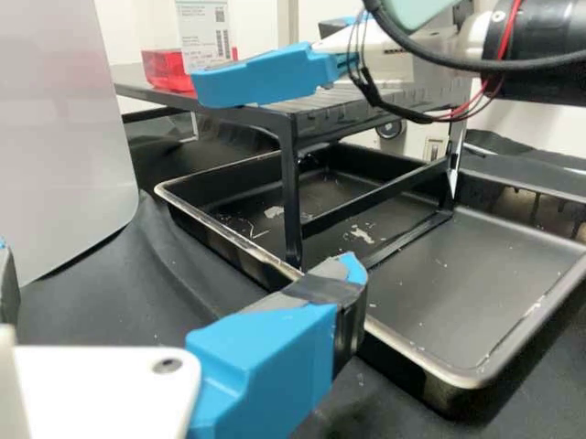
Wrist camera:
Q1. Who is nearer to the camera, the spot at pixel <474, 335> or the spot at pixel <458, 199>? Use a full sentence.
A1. In this photo, of the spot at pixel <474, 335> and the spot at pixel <458, 199>, the one closer to the camera is the spot at pixel <474, 335>.

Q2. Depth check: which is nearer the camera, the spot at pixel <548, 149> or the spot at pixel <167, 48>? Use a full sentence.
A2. Of the spot at pixel <548, 149> and the spot at pixel <167, 48>, the lower depth value goes to the spot at pixel <167, 48>.

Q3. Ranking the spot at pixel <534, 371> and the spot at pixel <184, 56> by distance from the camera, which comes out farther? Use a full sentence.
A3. Looking at the spot at pixel <534, 371> and the spot at pixel <184, 56>, the one further back is the spot at pixel <184, 56>.

